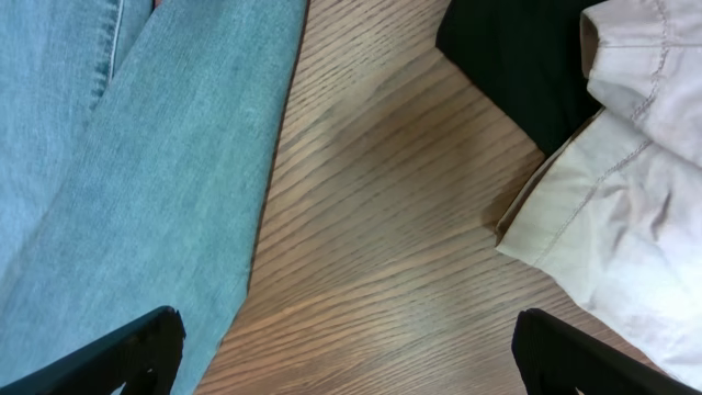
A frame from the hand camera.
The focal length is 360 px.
<question>Keeping the black garment near [508, 38] where it is, which way must the jeans near [145, 92] be moved to reach it, right or left?
A. right B. left</question>
<answer>A</answer>
<question>Should the gripper move down or up in the image to line up with the black garment near [508, 38]?
A. down B. up</question>
<answer>B</answer>
